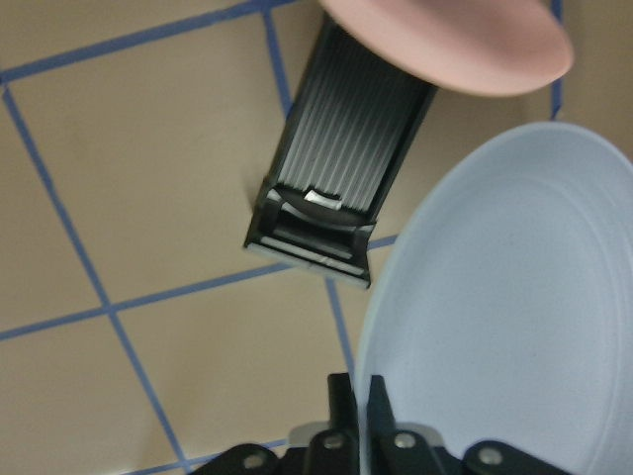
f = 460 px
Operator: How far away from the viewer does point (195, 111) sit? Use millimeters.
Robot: Around 403 millimeters.
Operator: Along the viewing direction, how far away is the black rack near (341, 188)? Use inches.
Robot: Around 16.4 inches.
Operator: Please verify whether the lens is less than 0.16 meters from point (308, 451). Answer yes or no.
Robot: Yes.
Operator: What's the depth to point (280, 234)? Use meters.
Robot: Around 0.428 meters.
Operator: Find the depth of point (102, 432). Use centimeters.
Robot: Around 55.8 centimeters.
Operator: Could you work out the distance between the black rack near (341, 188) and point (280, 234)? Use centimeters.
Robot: Around 7.1 centimeters.
